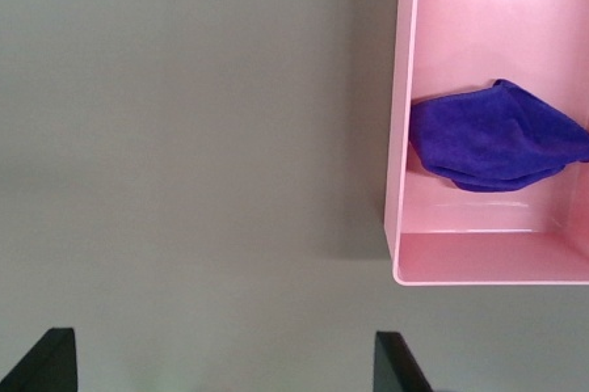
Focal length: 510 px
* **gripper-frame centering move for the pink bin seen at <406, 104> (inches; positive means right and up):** [5.8, 2.9]
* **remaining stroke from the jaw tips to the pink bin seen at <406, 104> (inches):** 12.8
